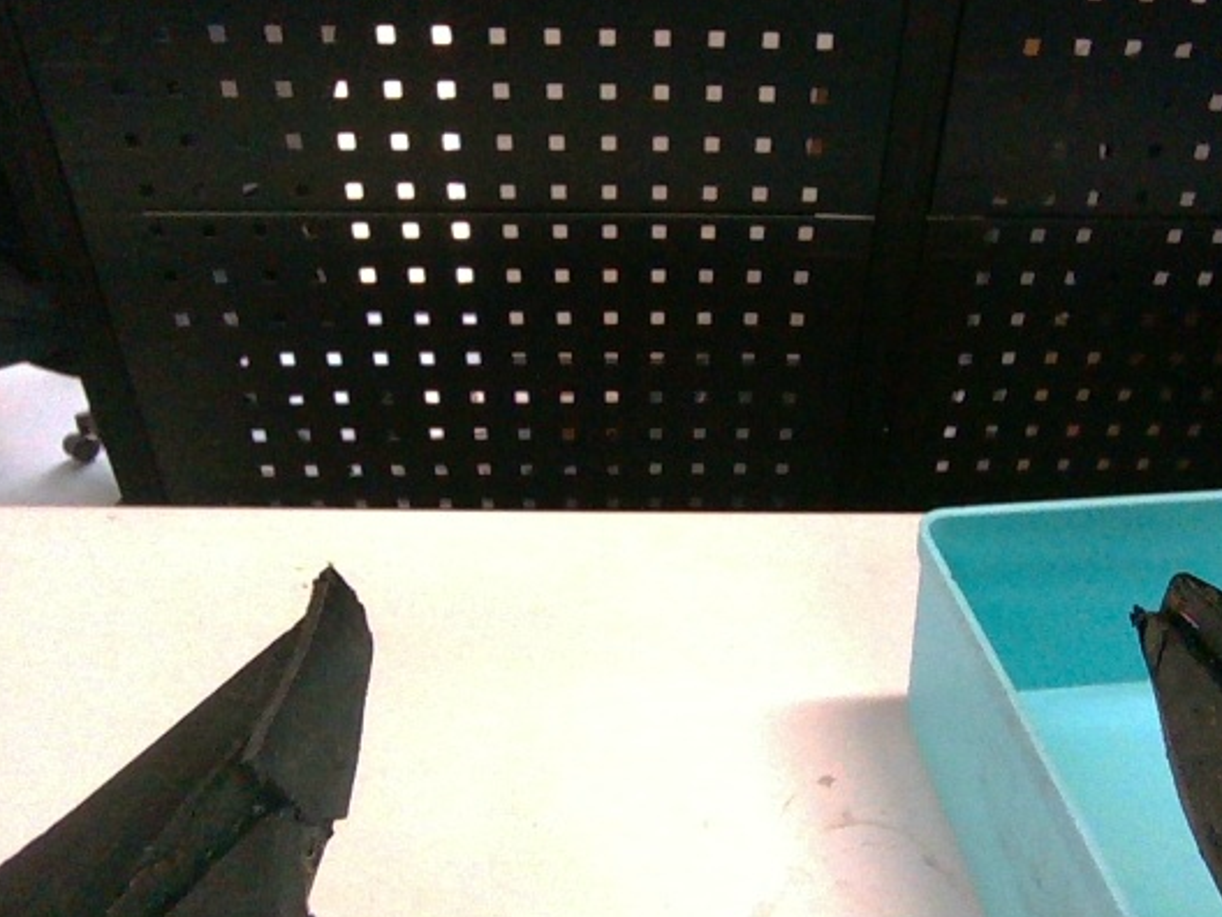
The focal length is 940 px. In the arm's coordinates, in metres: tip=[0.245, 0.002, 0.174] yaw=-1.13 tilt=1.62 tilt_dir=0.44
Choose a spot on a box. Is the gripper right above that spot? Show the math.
Box: at (1084, 841)
Where the gripper would land: below the image
Offset right in the image ≈ 0.095 m
Offset up in the image ≈ 0.080 m
Image right, in the arm's axes = (cos(yaw), sin(yaw)) = (cos(-1.13), sin(-1.13)) = (0.427, -0.904)
Image up, in the arm's axes = (-sin(yaw), cos(yaw)) = (0.904, 0.427)
Move = offset right × image right + offset up × image up = 0.095 × (0.427, -0.904) + 0.080 × (0.904, 0.427) = (0.113, -0.052) m
Target = tip + move = (0.245, 0.002) + (0.113, -0.052) = (0.358, -0.050) m
Length of the move = √(0.113² + (-0.052)²) = 0.124 m
Lined up (within 0.02 m)? 0.124 ≥ 0.02, so no
